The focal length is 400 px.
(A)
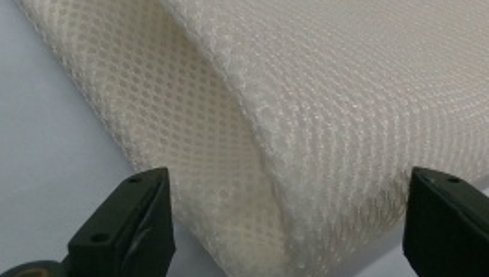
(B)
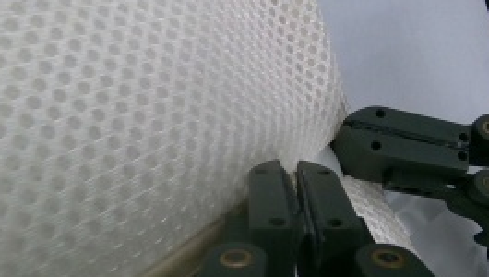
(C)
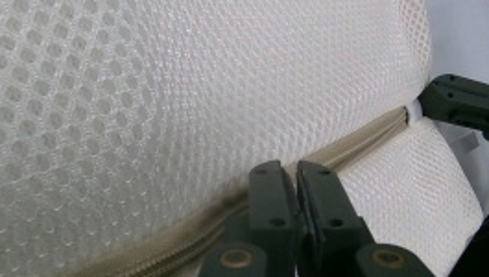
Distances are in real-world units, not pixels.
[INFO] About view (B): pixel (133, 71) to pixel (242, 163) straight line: 3.6 cm
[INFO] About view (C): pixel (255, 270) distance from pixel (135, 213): 3.4 cm
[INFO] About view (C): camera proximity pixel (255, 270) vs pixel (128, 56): pixel (255, 270)
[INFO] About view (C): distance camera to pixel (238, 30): 13.7 cm
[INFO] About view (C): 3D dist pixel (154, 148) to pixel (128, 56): 2.5 cm
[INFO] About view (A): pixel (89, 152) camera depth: 13.7 cm
